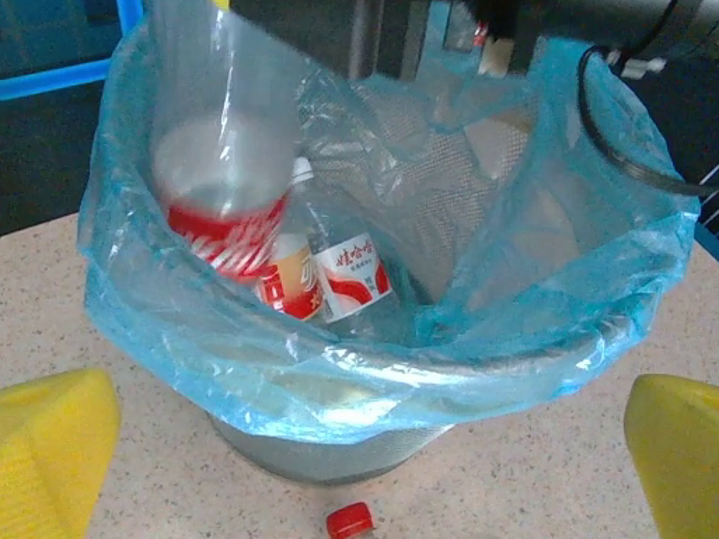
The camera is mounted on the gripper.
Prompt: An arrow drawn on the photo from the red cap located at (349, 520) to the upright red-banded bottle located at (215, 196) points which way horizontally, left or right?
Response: left

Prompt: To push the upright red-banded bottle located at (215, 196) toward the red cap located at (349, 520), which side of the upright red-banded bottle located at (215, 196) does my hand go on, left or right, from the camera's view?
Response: left

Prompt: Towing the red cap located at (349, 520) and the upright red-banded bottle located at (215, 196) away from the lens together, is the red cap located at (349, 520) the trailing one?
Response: no

